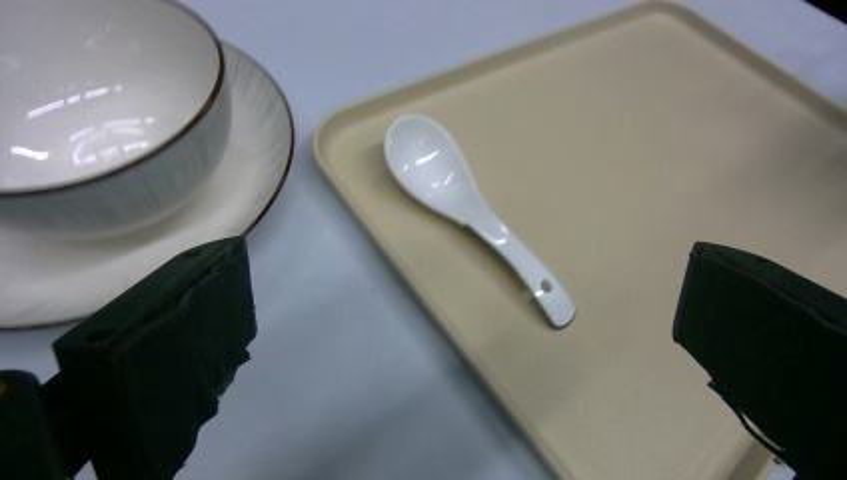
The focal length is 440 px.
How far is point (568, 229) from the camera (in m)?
0.25
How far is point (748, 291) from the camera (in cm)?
7.1
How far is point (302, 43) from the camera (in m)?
0.30
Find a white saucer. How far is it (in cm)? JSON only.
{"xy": [250, 189], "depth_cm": 20.8}
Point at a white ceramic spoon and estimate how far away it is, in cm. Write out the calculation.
Location: (470, 207)
Edge pixels: (392, 122), (567, 322)
Size in the image = sqrt((567 - 392)**2 + (322 - 122)**2) = 266 px
True size ~ 13.8 cm
Distance from the camera = focal length * true size / size in the image = 440 * 13.8 / 266 = 22.8 cm
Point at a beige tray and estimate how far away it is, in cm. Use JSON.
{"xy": [640, 201], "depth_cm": 26.7}
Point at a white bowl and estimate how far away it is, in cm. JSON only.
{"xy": [90, 111], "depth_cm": 19.4}
